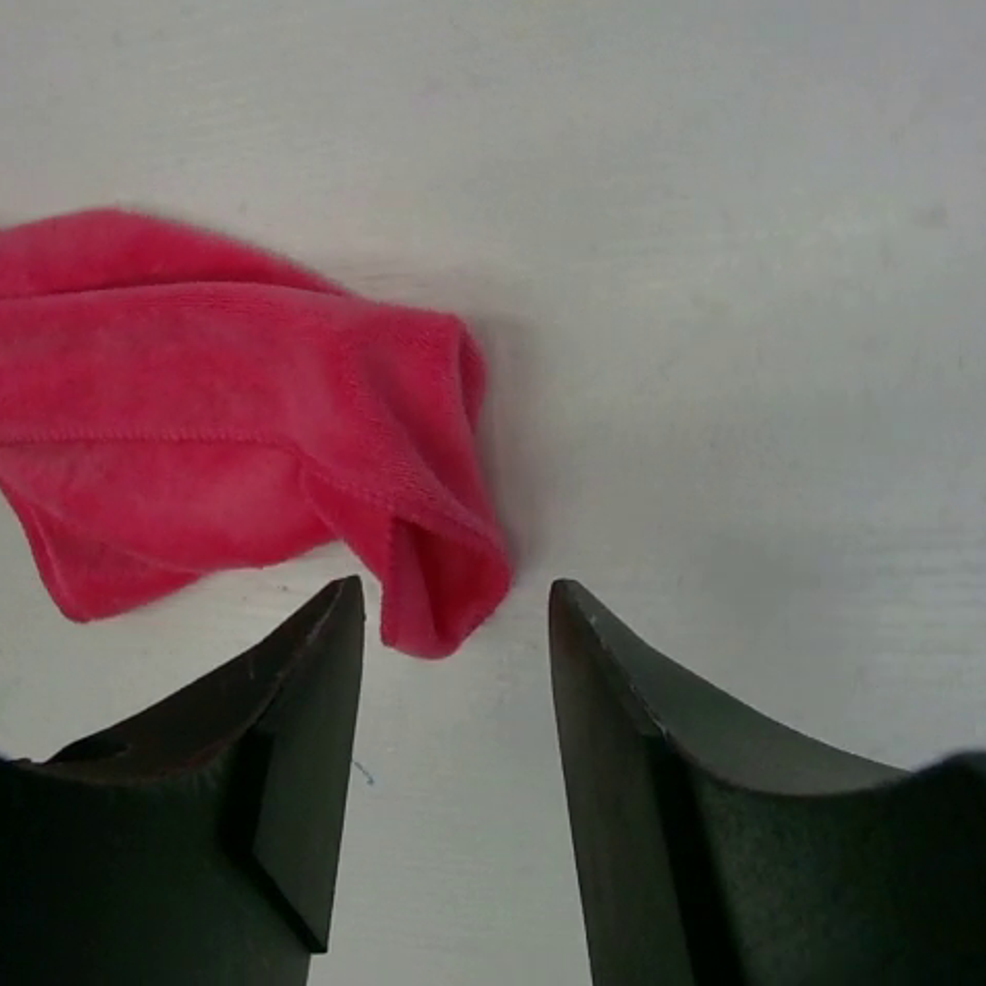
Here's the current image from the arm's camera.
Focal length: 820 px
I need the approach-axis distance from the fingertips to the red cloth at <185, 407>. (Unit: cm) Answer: about 11.5 centimeters
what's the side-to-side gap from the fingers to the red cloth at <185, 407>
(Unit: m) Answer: left 0.091 meters
